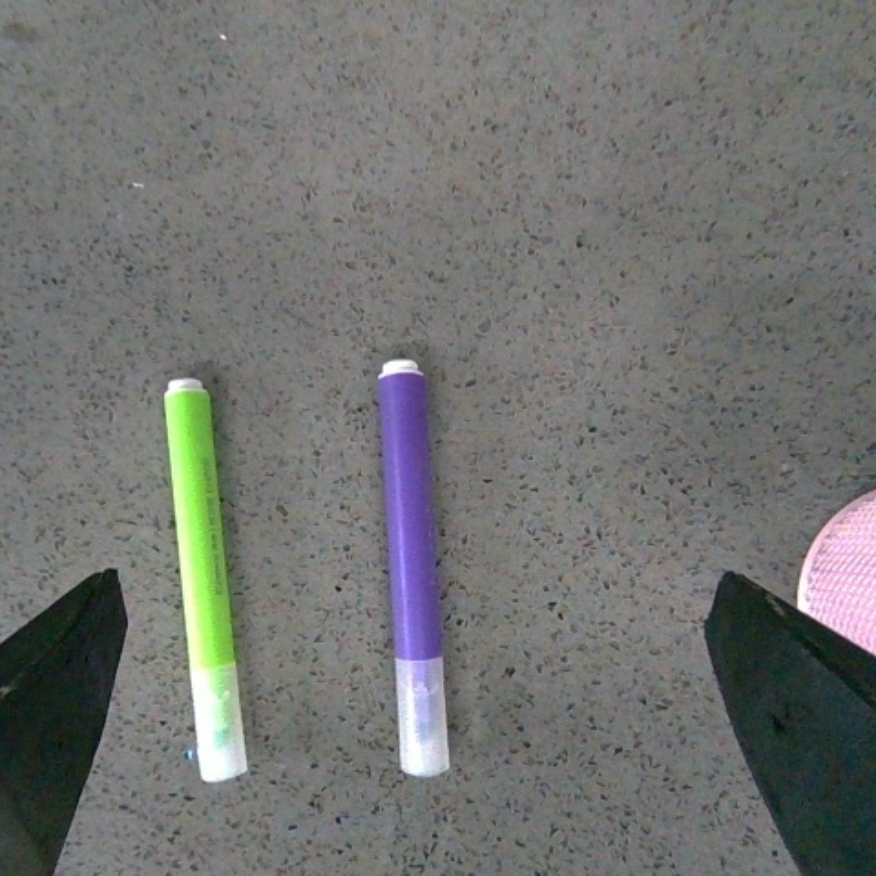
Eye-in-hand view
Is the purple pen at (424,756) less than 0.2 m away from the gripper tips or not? Yes
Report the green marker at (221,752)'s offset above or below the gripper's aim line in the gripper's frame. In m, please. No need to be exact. 0.13 m down in the tool frame.
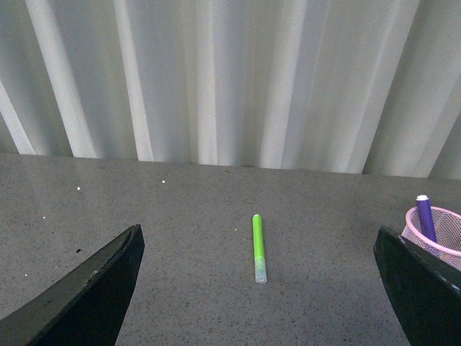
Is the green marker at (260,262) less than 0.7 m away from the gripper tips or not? Yes
